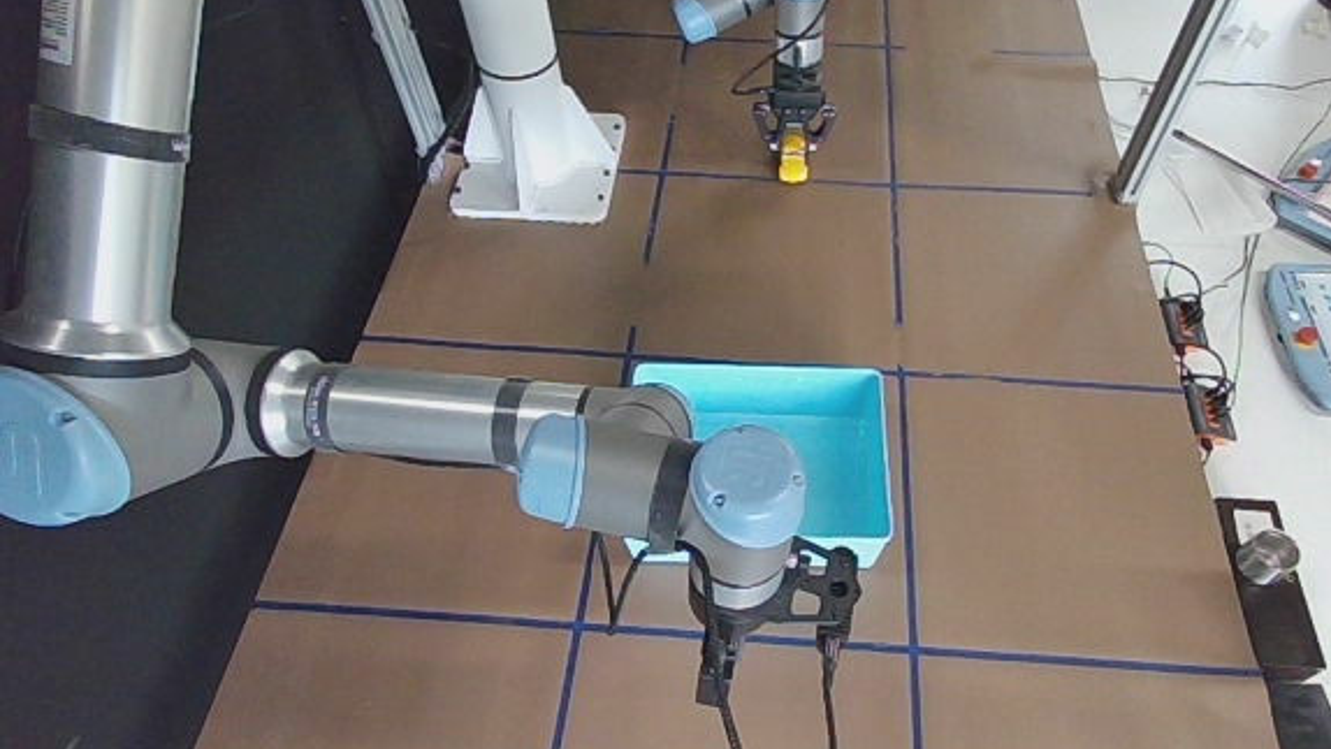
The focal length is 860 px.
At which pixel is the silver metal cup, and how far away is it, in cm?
(1262, 557), 108.3 cm
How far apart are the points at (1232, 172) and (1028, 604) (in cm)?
105.3
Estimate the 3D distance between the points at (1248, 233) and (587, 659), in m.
1.360
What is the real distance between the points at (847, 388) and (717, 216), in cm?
43.7
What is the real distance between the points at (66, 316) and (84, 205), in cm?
7.7
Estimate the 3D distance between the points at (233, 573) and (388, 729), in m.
0.376
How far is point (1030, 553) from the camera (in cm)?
108.0
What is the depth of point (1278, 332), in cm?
139.9
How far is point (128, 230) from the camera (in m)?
0.582
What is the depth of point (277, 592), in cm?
104.8
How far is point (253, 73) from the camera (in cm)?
108.1
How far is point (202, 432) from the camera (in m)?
0.667
